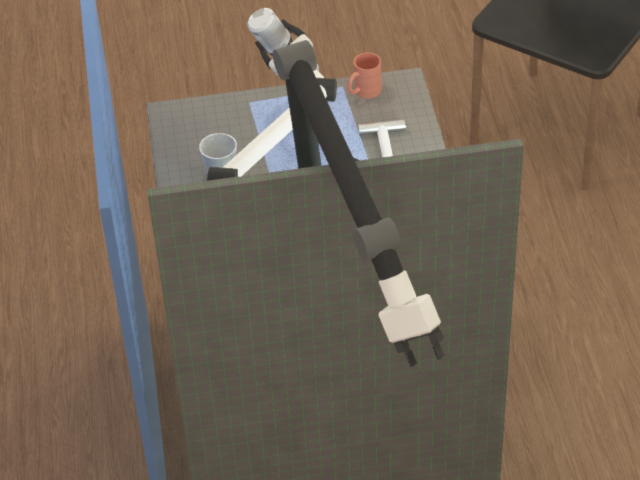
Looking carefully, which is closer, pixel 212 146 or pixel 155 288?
pixel 212 146

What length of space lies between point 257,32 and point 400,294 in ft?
3.666

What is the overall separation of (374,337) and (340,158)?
0.546 m

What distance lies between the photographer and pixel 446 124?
17.044 ft

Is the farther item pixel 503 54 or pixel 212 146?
pixel 503 54

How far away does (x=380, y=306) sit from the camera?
3378 millimetres

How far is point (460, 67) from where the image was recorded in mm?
5383

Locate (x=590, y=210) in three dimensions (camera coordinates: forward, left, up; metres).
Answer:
(4.910, -0.797, 0.087)

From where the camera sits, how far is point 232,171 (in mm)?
3428

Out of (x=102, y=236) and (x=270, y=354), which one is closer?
(x=270, y=354)

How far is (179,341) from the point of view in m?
3.359

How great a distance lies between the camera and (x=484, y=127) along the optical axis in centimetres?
517.9

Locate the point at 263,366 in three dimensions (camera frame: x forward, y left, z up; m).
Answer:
(3.455, 0.117, -0.262)

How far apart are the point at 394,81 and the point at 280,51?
996 millimetres

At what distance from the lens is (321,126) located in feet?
10.074

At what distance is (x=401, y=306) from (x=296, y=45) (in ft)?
1.823

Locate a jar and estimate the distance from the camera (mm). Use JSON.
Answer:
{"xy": [268, 30], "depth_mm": 3868}

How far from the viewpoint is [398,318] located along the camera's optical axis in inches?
117.08
